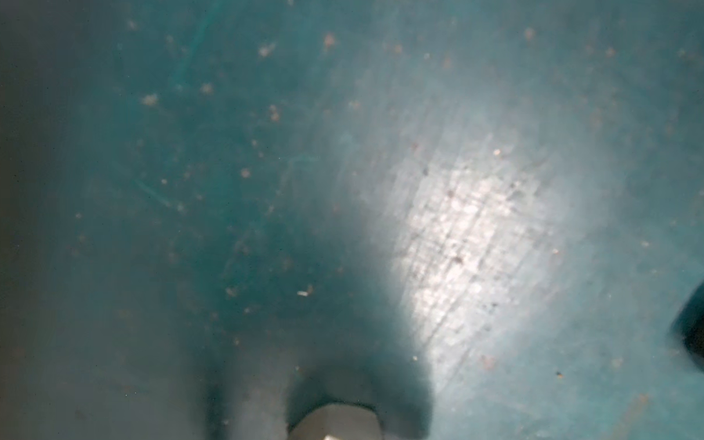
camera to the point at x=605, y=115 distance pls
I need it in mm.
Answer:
79 millimeters
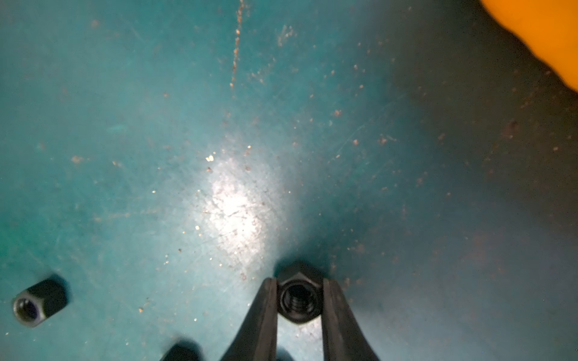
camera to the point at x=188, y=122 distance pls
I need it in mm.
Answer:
94 millimeters
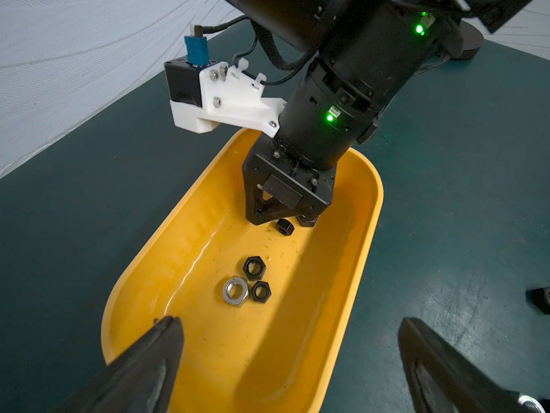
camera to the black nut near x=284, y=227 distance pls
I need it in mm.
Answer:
250 millimeters
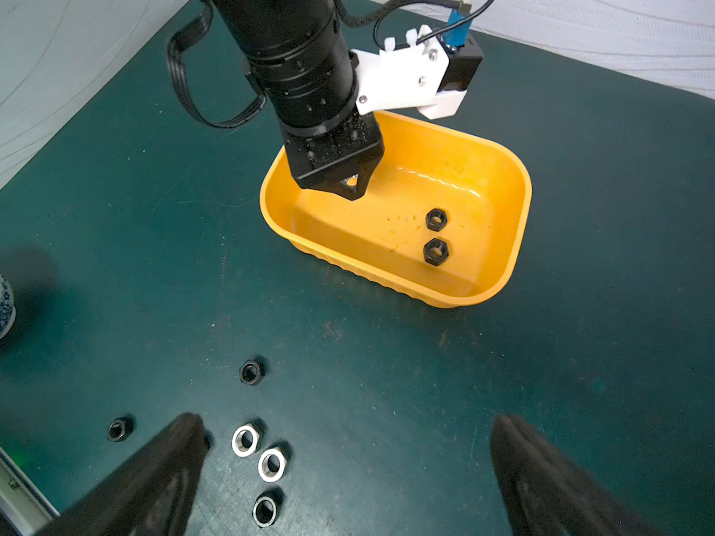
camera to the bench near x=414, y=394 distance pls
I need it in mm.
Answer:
292 millimeters
